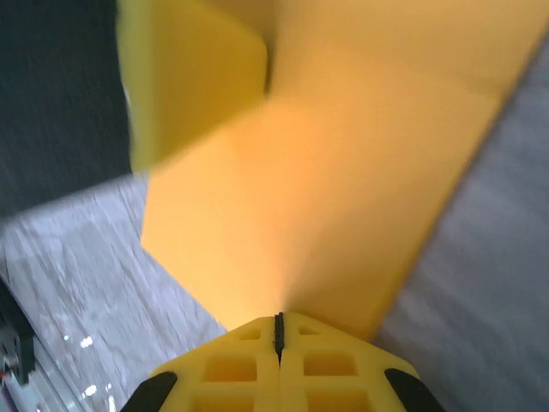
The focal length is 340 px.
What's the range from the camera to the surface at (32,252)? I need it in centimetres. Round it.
Approx. 24cm
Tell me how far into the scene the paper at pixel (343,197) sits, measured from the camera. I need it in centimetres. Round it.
Approx. 8cm
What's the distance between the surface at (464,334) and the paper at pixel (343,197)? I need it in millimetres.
Approx. 37mm
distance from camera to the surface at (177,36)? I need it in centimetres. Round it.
Approx. 6cm
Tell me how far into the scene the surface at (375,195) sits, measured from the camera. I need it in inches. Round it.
Approx. 3in
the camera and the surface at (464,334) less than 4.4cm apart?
No
